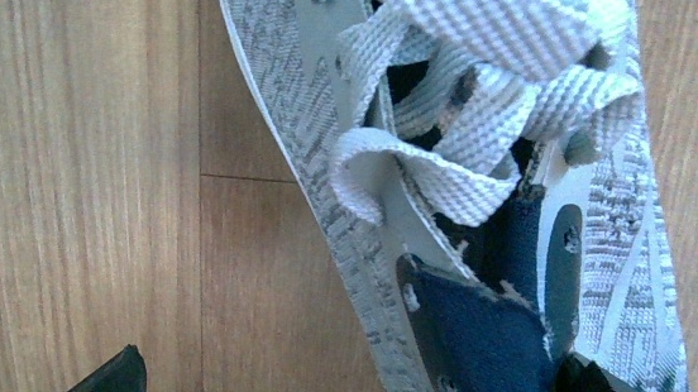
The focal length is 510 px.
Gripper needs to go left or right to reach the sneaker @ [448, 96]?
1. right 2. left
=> 1
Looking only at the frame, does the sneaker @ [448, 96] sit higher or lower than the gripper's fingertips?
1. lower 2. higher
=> 2
